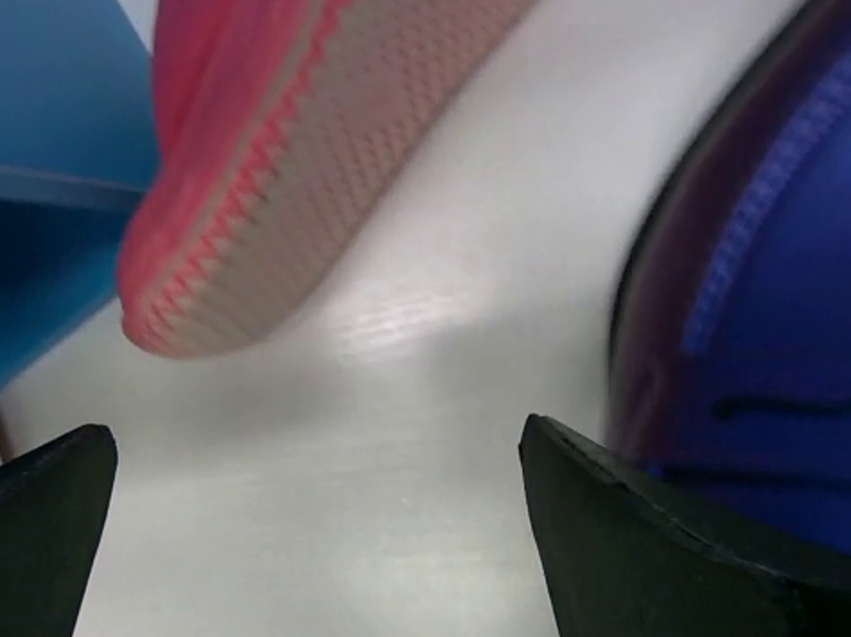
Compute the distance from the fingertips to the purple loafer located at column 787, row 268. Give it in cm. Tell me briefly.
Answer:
12.7 cm.
